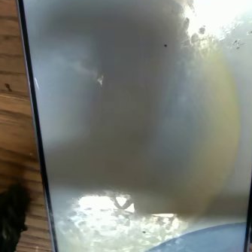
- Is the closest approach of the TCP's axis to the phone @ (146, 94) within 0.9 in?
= no
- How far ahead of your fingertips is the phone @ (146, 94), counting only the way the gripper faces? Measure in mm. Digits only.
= 8
